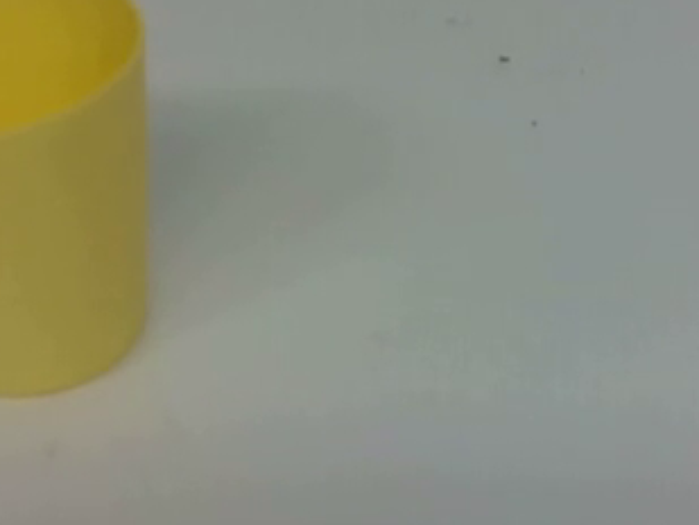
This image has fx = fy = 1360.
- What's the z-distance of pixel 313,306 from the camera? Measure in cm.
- 34 centimeters
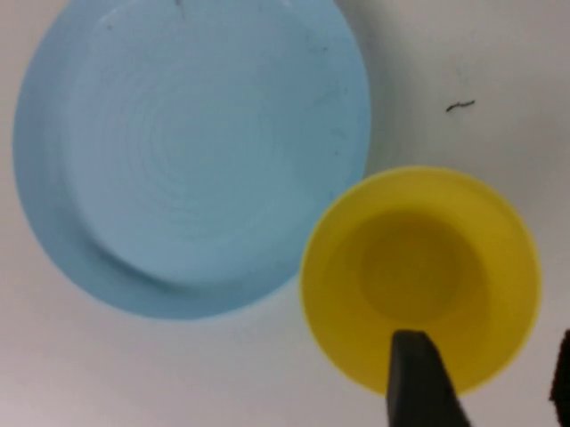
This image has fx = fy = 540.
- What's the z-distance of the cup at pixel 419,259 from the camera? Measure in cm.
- 26 centimeters
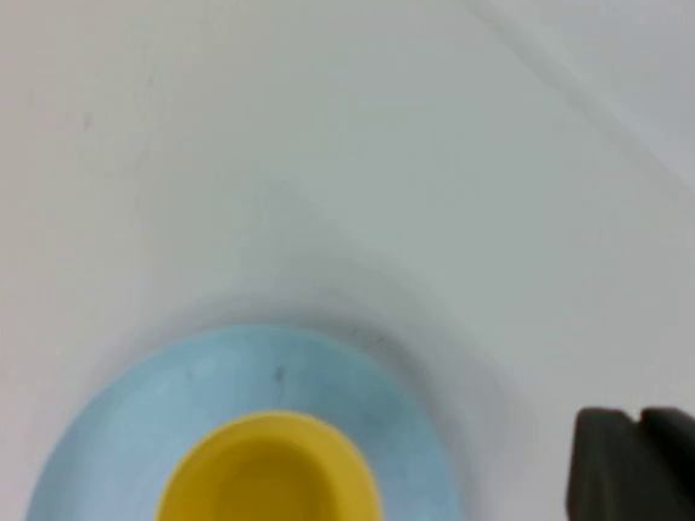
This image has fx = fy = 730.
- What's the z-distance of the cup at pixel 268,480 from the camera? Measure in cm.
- 33 centimeters
